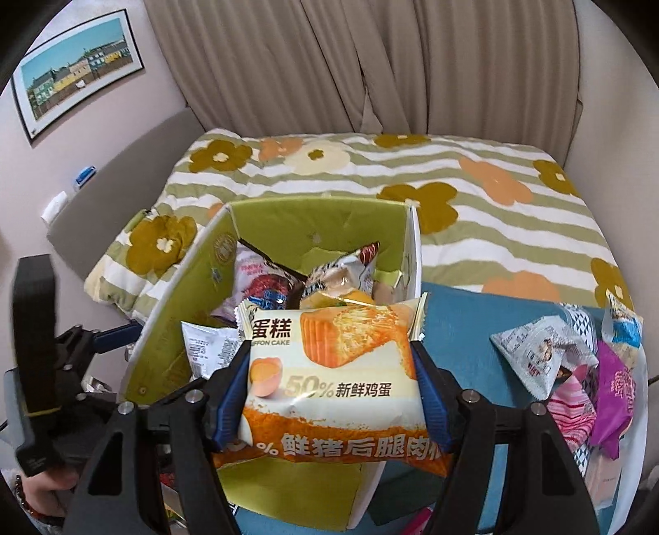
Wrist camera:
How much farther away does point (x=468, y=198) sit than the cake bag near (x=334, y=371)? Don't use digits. Five hundred sixty-two millimetres.
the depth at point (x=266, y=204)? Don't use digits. Three hundred eighteen millimetres.
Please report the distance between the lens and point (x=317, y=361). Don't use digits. Ninety millimetres.
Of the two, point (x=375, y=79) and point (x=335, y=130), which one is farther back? Point (x=335, y=130).
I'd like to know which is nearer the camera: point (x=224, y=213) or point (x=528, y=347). Point (x=528, y=347).
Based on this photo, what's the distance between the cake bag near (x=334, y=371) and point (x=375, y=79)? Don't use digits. One thousand three hundred thirty-seven millimetres.
